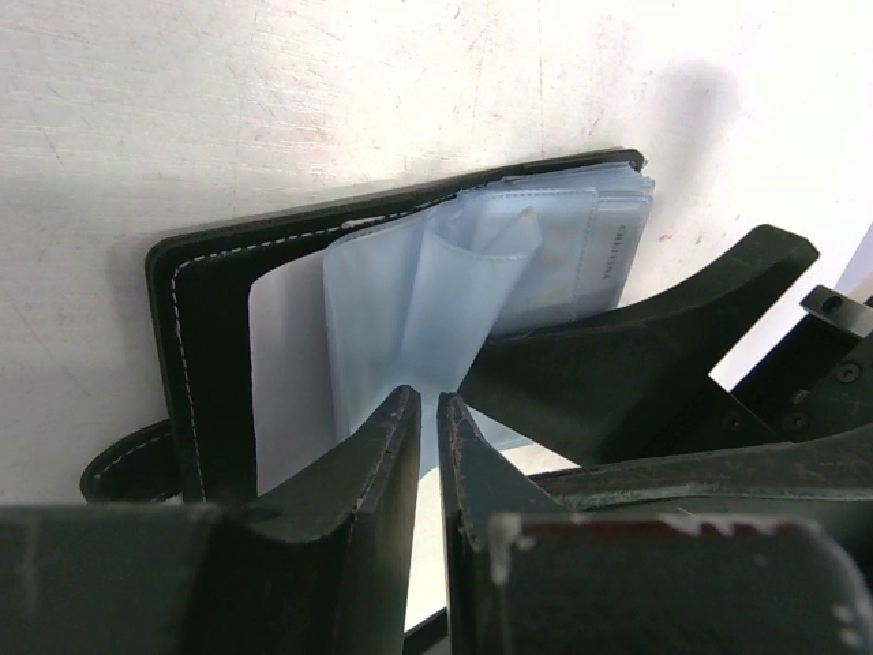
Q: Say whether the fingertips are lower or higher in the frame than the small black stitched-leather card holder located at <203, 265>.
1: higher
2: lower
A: 2
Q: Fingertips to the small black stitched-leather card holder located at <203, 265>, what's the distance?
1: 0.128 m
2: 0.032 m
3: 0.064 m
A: 3
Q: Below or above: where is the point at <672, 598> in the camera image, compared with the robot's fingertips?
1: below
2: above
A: 1
